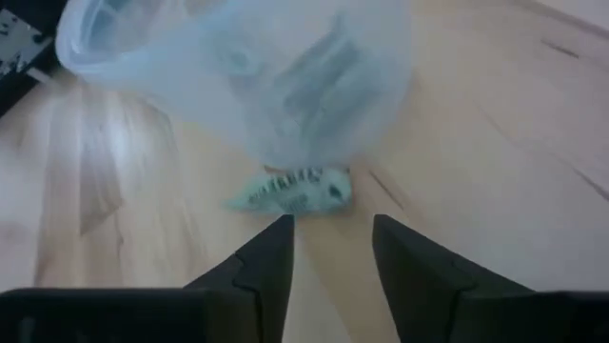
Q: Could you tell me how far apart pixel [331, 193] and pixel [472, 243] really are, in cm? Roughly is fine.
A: about 5 centimetres
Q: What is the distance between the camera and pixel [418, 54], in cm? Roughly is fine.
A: about 14 centimetres
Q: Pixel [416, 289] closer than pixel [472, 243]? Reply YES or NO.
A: YES
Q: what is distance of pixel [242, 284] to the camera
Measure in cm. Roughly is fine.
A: about 6 centimetres
